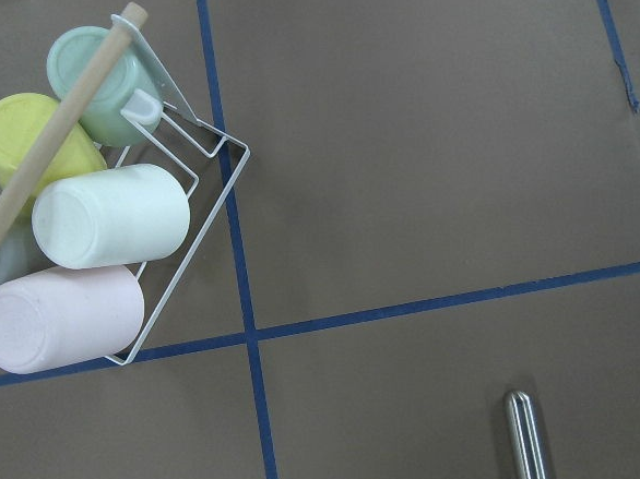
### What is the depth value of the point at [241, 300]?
46.6 centimetres

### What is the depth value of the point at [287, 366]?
45.7 centimetres

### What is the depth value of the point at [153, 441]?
44.9 centimetres

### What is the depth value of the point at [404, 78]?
49.5 centimetres

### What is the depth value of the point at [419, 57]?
49.8 centimetres

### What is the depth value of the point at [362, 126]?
48.9 centimetres

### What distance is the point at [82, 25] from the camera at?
50.5 centimetres

